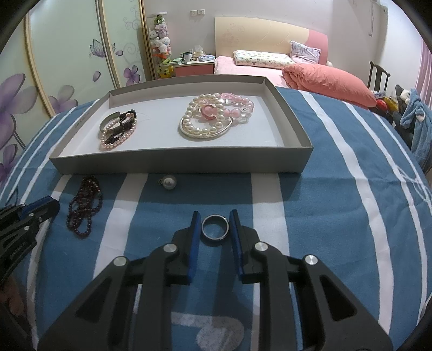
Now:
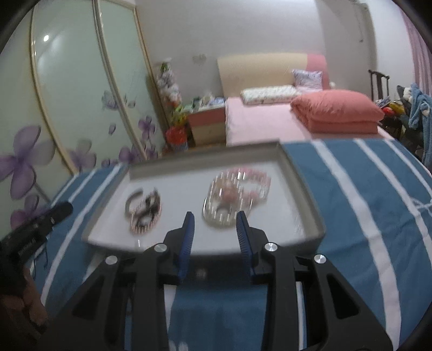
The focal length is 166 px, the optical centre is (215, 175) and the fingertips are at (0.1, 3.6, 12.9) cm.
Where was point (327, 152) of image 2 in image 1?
[315, 101]
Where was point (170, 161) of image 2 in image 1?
[150, 87]
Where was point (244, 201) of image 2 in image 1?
[224, 118]
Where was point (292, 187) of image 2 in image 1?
[275, 115]
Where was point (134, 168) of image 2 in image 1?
[114, 95]
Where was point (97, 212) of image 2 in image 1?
[70, 135]
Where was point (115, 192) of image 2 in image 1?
[91, 116]
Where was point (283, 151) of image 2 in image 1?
[270, 84]
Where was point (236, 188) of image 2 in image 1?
[217, 106]
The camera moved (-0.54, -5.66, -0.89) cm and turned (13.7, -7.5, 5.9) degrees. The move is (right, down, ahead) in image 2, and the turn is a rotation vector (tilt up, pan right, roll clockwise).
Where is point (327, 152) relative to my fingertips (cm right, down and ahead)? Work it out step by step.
In image 1: (315, 101)
Lens distortion: too large to triangulate
Depth ≈ 26.3 cm
Right of the camera ≈ 21.4 cm
Down from the camera ≈ -4.6 cm
From the fingertips = (right, down, depth) - fingertips = (21.4, -4.6, 26.3) - (0.1, 3.6, 12.9) = (21.3, -8.2, 13.4) cm
Is that point where the fingertips would close? no
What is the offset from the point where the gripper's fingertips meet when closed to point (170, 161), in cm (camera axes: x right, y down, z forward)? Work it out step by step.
In image 1: (150, 87)
Lens distortion: too large to triangulate
Depth ≈ 30.5 cm
Right of the camera ≈ -8.5 cm
Down from the camera ≈ -2.8 cm
From the fingertips = (right, down, depth) - fingertips = (-8.5, -2.8, 30.5) - (0.1, 3.6, 12.9) = (-8.6, -6.4, 17.6) cm
Is that point where the fingertips would close? no
